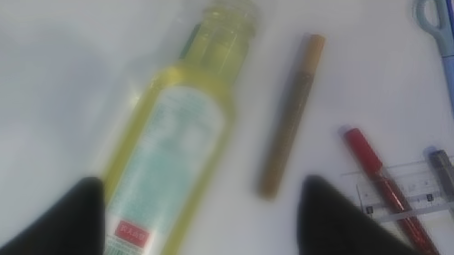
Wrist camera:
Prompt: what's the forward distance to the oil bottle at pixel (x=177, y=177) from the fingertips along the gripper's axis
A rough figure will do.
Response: 12 cm

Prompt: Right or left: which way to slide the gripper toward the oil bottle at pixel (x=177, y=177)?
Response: Left

